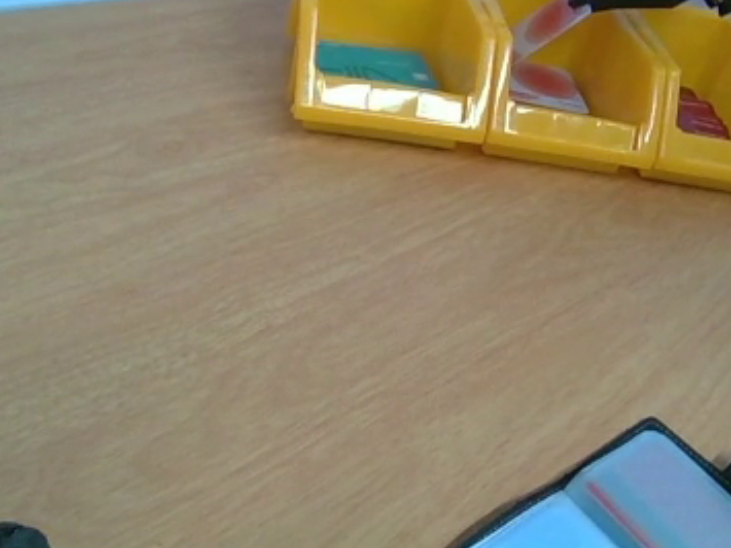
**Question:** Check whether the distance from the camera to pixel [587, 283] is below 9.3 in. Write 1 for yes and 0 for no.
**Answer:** 0

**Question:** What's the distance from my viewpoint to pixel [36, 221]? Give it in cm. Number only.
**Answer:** 40.5

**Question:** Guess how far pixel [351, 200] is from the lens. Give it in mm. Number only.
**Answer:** 472

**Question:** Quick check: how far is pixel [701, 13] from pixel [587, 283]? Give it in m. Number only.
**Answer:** 0.316

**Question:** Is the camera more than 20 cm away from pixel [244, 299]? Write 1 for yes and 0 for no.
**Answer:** 1

